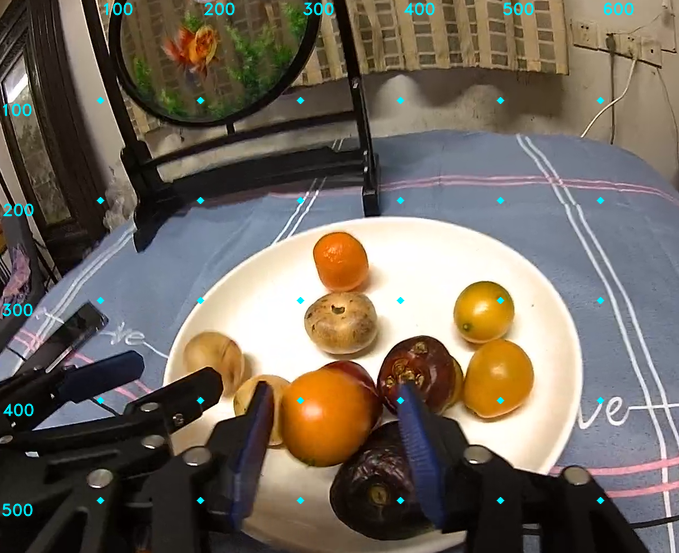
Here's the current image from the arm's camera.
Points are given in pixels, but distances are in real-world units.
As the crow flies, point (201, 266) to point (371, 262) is 0.18 m.
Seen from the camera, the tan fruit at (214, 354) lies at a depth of 0.20 m.
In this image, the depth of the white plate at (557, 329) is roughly 0.17 m.
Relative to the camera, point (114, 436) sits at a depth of 0.08 m.
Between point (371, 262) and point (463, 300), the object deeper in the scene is point (371, 262).
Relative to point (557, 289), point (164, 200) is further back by 0.26 m.
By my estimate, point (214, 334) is 0.21 m from the camera.
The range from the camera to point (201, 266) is 0.35 m.
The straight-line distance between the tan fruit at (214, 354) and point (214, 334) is 0.02 m.
